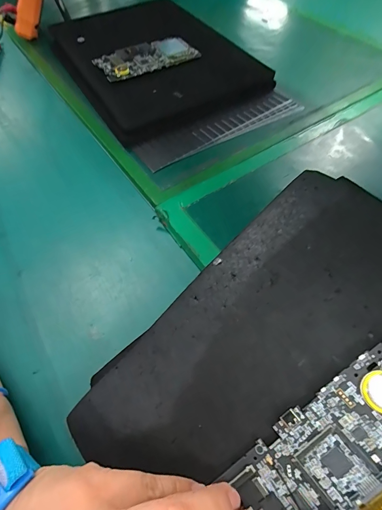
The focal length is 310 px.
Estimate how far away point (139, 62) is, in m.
0.46
